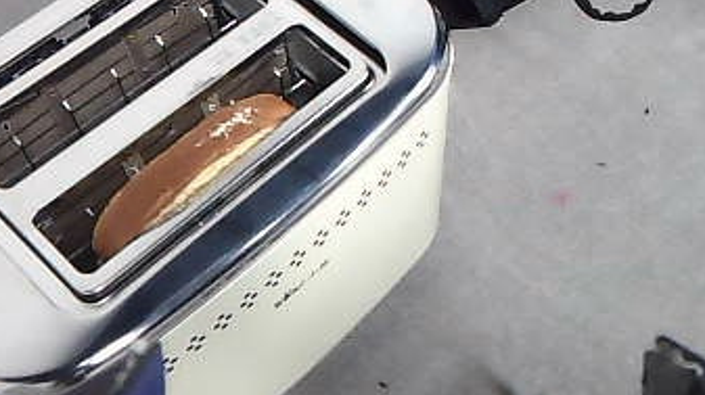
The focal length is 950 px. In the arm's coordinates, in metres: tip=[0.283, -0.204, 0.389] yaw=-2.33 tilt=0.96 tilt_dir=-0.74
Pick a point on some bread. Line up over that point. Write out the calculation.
Bread: at (231, 132)
Going straight down, the gripper lands: below the image
Gap right in the image ≈ -0.077 m
Gap up in the image ≈ 0.185 m
Image right, in the arm's axes = (cos(yaw), sin(yaw)) = (cos(-2.33), sin(-2.33)) = (-0.688, -0.725)
Image up, in the arm's axes = (-sin(yaw), cos(yaw)) = (0.725, -0.688)
Move = gap right * image right + gap up * image up = -0.077 * (-0.688, -0.725) + 0.185 * (0.725, -0.688) = (0.187, -0.071) m
Goal = tip + move = (0.283, -0.204) + (0.187, -0.071) = (0.470, -0.275) m
Distance to move = sqrt(0.187^2 + (-0.071)^2) = 0.200 m
Lined up before moving (within 0.02 m)? 0.200 >= 0.02, so no
